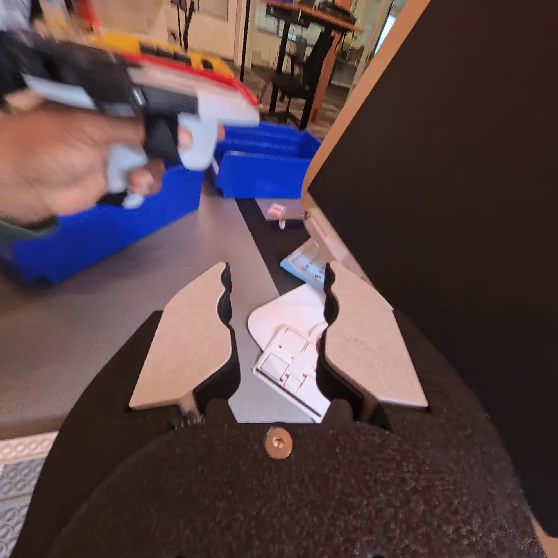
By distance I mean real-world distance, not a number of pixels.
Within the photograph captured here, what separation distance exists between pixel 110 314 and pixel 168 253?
0.125m

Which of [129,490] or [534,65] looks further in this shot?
[534,65]

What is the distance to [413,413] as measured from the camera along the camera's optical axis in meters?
0.059

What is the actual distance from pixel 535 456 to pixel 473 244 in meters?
0.105

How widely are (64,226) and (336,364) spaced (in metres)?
0.323

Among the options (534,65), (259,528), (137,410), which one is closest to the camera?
(259,528)

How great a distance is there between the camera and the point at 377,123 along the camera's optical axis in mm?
201

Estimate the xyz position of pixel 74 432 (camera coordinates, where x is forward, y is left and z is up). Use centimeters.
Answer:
(5.5, 4.8, -3.6)

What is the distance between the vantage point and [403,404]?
0.199 ft

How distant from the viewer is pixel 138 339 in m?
0.079

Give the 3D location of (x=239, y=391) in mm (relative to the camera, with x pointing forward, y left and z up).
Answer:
(262, 44, -127)

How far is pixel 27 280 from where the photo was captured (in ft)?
0.856

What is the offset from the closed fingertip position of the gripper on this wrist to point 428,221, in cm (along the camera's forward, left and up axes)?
(1.3, -10.0, 3.0)

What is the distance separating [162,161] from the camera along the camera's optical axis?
0.204 metres

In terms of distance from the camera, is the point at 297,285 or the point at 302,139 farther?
the point at 302,139

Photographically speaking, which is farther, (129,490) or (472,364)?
(472,364)

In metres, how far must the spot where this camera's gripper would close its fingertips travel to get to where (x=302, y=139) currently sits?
0.663

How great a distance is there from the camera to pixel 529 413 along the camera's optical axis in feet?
0.362

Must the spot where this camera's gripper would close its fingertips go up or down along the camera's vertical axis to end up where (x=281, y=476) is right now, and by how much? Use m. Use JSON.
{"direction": "down", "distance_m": 0.046}

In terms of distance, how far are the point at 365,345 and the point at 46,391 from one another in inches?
11.91

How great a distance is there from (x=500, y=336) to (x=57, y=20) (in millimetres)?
1662

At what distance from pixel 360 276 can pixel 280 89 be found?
3.696 metres

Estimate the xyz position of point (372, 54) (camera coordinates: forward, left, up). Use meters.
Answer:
(4.520, -1.809, 4.334)

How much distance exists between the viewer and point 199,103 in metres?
0.160

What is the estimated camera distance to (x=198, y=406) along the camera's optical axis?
0.065 metres

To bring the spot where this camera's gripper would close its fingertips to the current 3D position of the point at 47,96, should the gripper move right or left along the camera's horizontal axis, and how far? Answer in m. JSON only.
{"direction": "left", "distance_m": 0.138}

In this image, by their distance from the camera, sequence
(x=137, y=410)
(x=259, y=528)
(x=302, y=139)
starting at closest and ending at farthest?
(x=259, y=528)
(x=137, y=410)
(x=302, y=139)
